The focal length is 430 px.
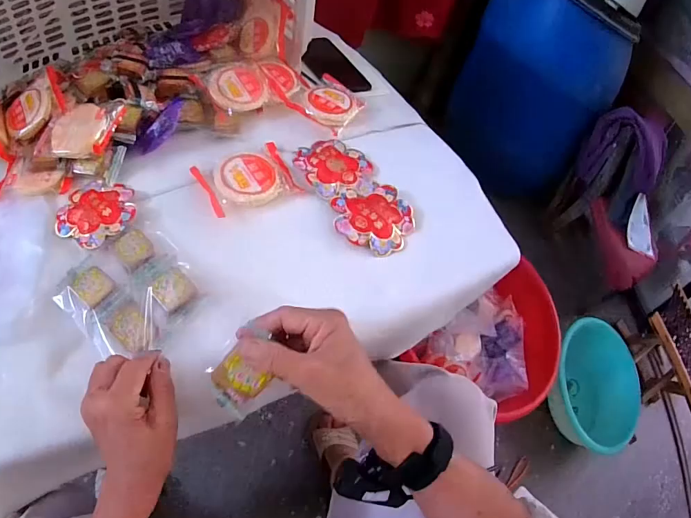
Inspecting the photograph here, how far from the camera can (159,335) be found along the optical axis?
14.23 inches

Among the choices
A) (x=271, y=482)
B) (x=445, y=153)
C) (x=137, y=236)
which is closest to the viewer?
(x=137, y=236)

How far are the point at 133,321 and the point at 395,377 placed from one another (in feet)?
1.092

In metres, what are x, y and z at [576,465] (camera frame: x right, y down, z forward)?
(0.646, 0.507, 0.907)

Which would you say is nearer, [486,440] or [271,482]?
[486,440]

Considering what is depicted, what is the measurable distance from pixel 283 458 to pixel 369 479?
503 millimetres

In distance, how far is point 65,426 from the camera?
30.5 cm

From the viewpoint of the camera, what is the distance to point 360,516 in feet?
1.437

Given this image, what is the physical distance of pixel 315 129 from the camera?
585 mm

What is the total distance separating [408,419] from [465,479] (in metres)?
0.088

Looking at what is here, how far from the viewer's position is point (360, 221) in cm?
48.2

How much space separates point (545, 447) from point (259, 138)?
98.3 centimetres

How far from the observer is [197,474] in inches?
27.72

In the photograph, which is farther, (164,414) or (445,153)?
(445,153)

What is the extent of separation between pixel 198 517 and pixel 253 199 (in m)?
0.615

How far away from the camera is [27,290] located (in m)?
0.332

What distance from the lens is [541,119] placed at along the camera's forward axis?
1.165 meters

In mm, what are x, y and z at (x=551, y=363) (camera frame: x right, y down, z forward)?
(508, 233, 918)

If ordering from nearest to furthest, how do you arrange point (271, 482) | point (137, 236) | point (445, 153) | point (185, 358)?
point (185, 358) → point (137, 236) → point (445, 153) → point (271, 482)

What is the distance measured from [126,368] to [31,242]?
0.716 feet

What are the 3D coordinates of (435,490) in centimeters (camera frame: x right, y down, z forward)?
(9.0, 19.7, 32.9)

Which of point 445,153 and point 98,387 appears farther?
point 445,153

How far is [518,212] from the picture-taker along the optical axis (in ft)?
4.461
